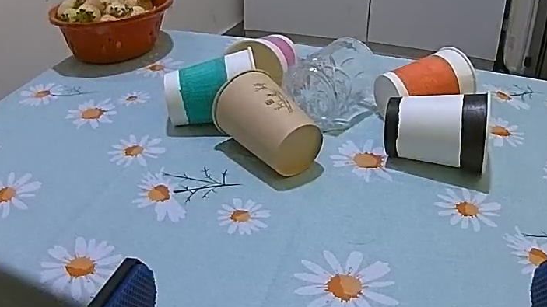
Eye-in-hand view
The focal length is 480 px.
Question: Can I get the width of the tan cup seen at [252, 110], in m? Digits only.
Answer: 0.057

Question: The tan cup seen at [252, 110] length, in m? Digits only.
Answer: 0.103

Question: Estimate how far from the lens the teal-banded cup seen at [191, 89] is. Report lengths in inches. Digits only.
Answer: 17.4

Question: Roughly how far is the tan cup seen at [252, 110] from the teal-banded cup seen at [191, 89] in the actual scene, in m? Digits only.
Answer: 0.083

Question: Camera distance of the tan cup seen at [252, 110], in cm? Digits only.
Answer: 40.1

